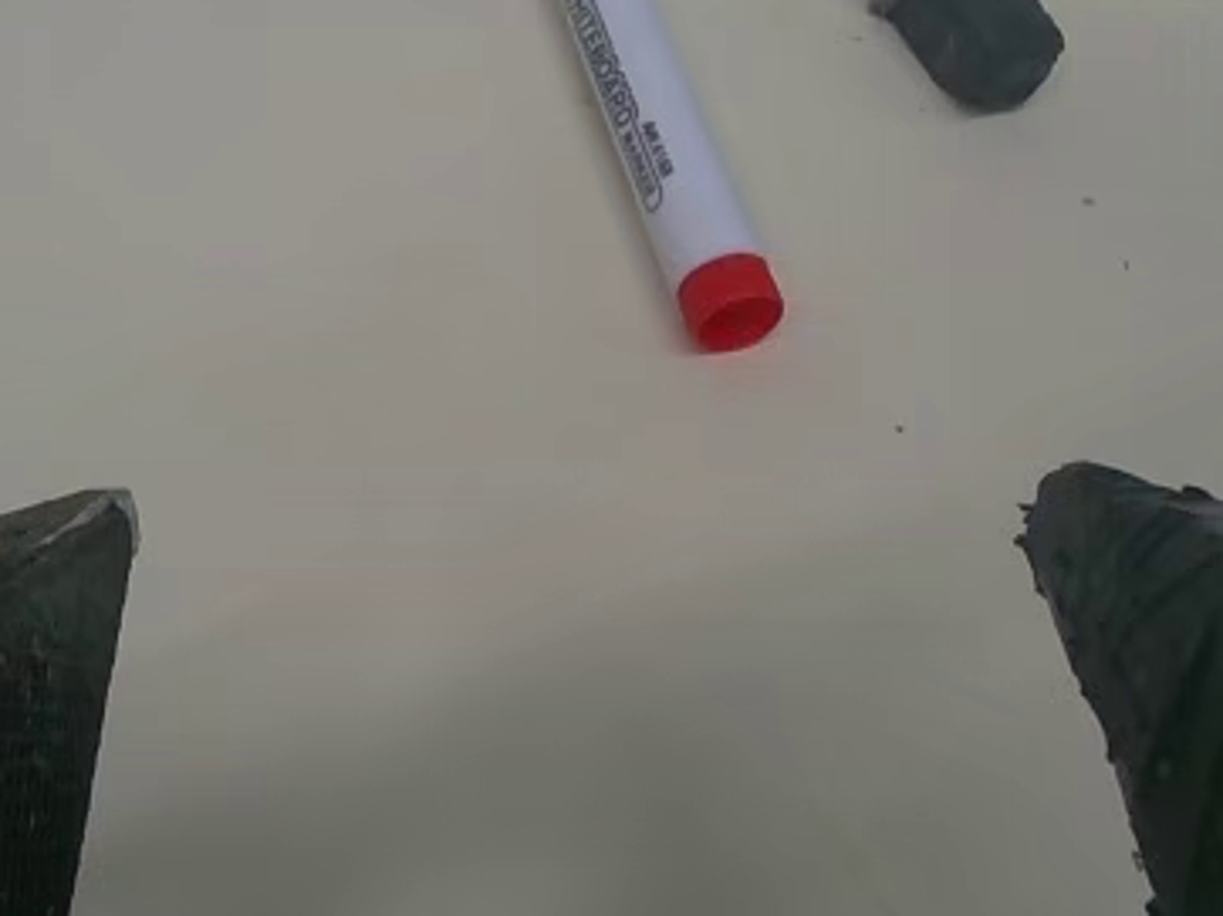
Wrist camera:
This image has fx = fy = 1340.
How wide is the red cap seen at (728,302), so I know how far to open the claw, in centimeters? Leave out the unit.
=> 1.3
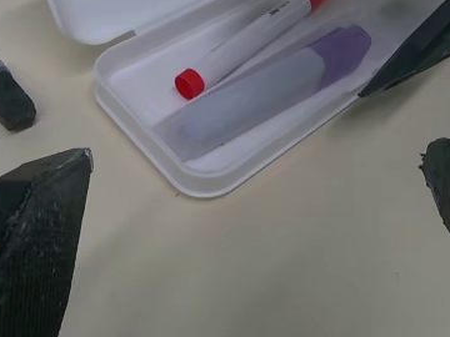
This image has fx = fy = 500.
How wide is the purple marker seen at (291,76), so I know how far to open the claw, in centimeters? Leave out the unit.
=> 2.4
